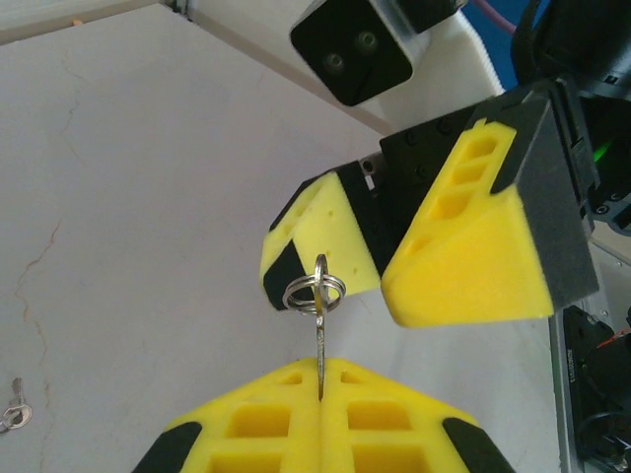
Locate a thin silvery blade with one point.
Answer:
(320, 347)

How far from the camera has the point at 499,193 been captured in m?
0.09

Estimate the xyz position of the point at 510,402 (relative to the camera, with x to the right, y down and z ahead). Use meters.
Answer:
(0.189, 0.162, 0.373)

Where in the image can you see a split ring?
(315, 293)

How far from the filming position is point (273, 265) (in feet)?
0.47

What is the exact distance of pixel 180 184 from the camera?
39.2 centimetres

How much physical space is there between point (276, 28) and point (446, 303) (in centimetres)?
65.1

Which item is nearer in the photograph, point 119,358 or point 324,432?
point 324,432

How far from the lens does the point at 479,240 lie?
0.09 meters

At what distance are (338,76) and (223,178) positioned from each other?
286mm

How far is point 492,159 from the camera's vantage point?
0.340ft

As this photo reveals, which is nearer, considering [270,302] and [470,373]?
[270,302]

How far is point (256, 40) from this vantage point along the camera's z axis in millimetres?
650

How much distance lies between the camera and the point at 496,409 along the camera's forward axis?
14.25 inches

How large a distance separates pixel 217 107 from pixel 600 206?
0.43 m

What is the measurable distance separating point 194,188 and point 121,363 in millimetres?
187

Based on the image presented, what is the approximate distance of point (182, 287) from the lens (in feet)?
1.06

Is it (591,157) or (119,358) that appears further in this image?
(119,358)

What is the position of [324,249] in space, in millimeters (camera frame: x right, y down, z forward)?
(4, 6, 160)
